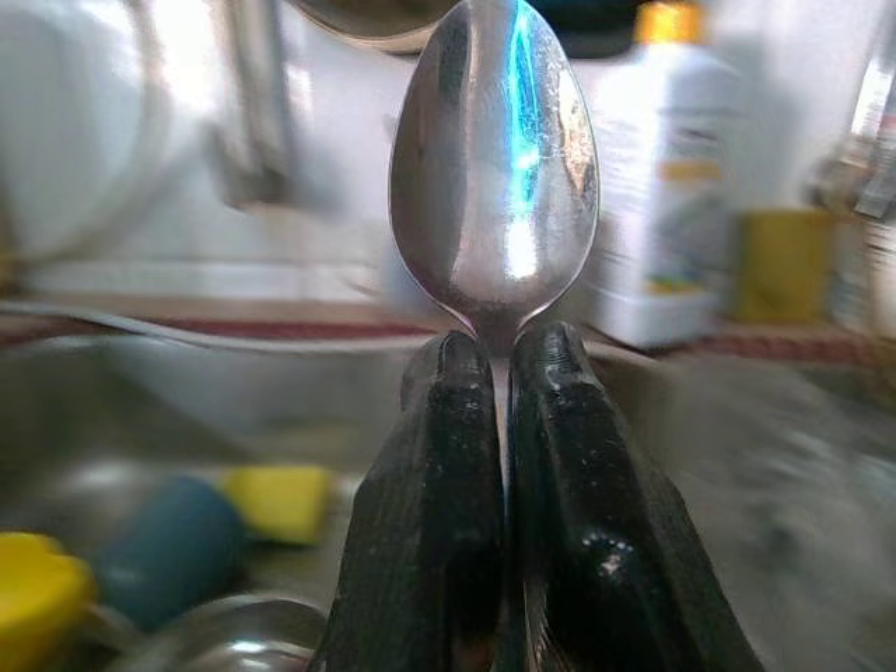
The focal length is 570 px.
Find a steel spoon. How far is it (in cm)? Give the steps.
Position in the image: (493, 168)
Opposite edges: (391, 216), (595, 216)
Apparent size = 595 - 391 = 204 px
Actual size ≈ 4.2 cm
Depth = focal length * actual size / apparent size = 570 * 4.2 / 204 = 11.7 cm
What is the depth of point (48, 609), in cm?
31.3
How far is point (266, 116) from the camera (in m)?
0.487
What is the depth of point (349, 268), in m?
0.530
